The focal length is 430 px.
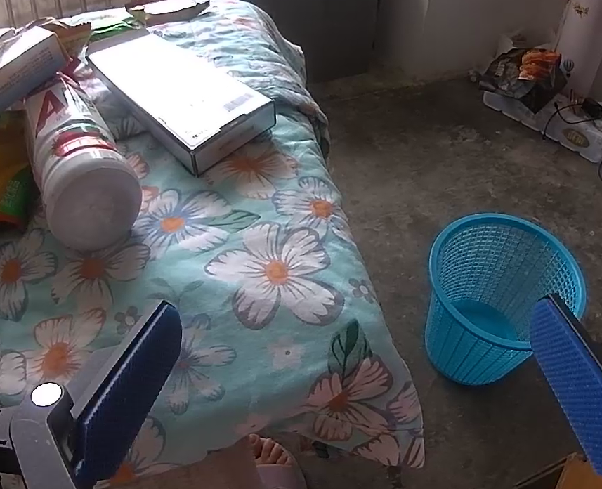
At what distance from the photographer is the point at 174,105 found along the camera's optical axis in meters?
0.314

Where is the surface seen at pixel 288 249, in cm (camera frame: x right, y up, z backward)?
(-0.8, -0.3, -26.2)

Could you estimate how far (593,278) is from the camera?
0.831 m

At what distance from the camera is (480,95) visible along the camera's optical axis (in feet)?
4.449

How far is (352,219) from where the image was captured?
0.969m

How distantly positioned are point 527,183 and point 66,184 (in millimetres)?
1123

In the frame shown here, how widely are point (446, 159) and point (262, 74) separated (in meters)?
0.844

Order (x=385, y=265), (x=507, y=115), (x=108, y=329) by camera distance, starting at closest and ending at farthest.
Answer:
(x=108, y=329), (x=385, y=265), (x=507, y=115)

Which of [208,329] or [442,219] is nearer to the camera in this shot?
[208,329]

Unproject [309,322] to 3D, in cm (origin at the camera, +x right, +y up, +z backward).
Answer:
(0.4, -4.2, -22.9)

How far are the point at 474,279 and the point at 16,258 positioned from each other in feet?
2.327

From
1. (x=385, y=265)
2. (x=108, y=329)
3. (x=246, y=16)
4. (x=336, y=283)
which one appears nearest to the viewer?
(x=108, y=329)

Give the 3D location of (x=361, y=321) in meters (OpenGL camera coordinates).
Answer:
(0.032, -0.043, -0.234)

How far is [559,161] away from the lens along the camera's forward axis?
1.116m

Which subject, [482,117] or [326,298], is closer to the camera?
[326,298]

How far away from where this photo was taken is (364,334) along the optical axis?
230mm

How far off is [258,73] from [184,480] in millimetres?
351

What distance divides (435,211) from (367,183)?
0.182m

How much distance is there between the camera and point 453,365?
650mm

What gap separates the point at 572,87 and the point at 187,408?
4.858 feet

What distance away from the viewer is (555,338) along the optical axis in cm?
8.8

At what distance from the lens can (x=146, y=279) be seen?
23.8 cm

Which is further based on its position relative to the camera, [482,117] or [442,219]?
[482,117]
